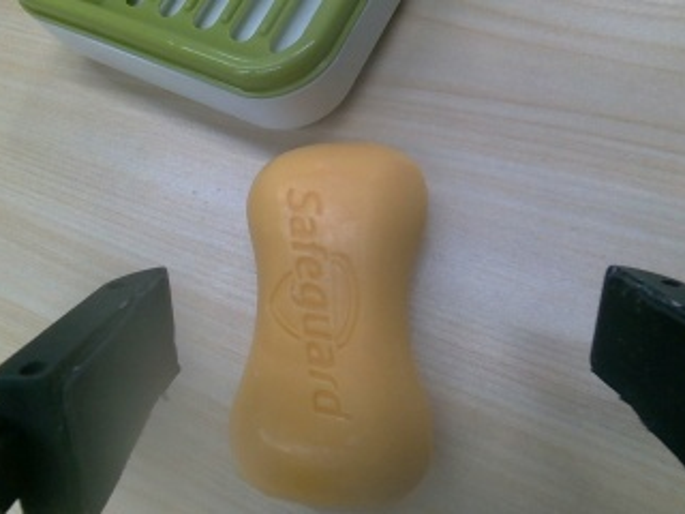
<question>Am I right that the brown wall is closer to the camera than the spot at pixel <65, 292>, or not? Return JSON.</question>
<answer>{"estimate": null}</answer>
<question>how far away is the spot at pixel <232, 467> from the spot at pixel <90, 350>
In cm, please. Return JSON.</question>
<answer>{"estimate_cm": 8.8}</answer>
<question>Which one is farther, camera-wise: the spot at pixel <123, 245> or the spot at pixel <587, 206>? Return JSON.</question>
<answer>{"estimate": "spot at pixel <123, 245>"}</answer>
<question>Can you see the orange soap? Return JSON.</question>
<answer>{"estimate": true}</answer>
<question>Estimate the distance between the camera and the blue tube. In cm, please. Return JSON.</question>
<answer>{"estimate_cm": null}</answer>
